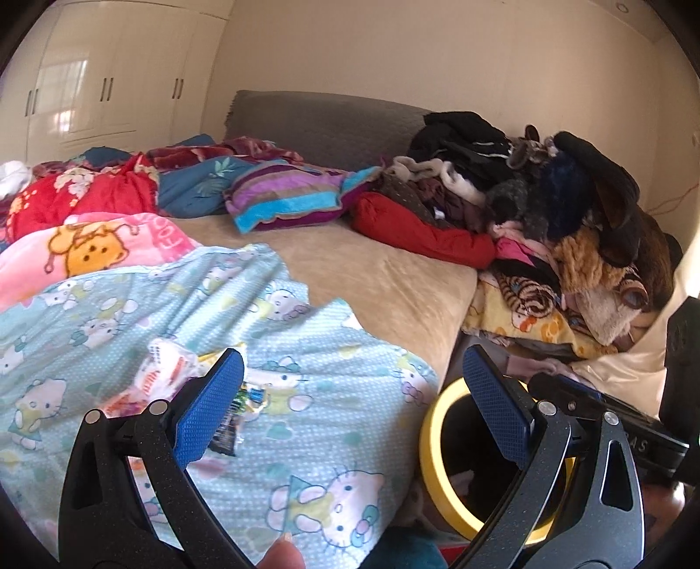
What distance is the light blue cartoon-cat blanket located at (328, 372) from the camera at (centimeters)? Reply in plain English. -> The camera is separated from the light blue cartoon-cat blanket located at (328, 372) by 33.9 centimeters.
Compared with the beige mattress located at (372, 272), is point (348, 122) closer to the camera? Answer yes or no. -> no
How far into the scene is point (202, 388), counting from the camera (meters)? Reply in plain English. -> In camera coordinates, point (202, 388) has a depth of 0.079 meters.
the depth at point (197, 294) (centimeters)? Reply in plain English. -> Looking through the camera, point (197, 294) is about 38.4 centimeters away.
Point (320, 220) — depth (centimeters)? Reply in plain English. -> The depth of point (320, 220) is 83.7 centimeters.
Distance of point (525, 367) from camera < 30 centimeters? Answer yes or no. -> no
